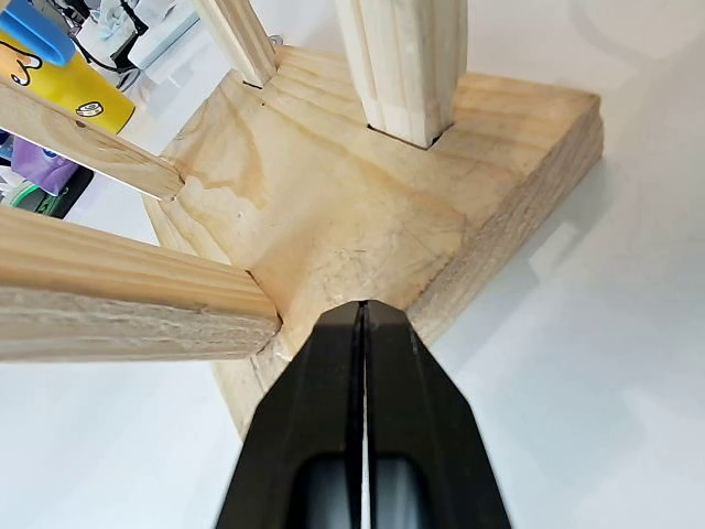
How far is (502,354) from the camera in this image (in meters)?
0.116

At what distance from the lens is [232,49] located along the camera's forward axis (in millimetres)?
200

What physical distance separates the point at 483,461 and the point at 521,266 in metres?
0.085

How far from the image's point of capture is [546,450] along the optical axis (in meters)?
0.100

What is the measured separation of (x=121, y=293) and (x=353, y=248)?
7.1 cm

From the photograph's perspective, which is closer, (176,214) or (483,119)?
(483,119)

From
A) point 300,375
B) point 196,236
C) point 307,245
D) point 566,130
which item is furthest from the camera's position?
point 196,236

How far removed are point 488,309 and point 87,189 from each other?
564mm

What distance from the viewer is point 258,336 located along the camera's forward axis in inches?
4.81

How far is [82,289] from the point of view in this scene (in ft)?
0.258

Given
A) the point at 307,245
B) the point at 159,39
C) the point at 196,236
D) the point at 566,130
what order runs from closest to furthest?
the point at 566,130
the point at 307,245
the point at 196,236
the point at 159,39

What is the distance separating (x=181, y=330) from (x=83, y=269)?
0.029 metres

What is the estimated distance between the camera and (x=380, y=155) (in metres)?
0.134

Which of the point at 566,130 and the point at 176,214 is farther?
the point at 176,214

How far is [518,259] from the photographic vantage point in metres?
0.120

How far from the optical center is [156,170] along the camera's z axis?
0.211m

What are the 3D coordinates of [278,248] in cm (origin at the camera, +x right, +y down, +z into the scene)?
(-3.6, -1.8, 14.5)

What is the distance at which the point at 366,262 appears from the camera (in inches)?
4.60

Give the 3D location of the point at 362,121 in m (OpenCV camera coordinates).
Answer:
(0.001, -0.075, 0.149)

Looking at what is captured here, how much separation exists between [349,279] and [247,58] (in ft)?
0.558

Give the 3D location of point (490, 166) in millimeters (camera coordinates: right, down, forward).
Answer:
(42, -39, 108)

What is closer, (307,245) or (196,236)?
(307,245)

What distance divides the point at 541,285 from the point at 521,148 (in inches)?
1.85
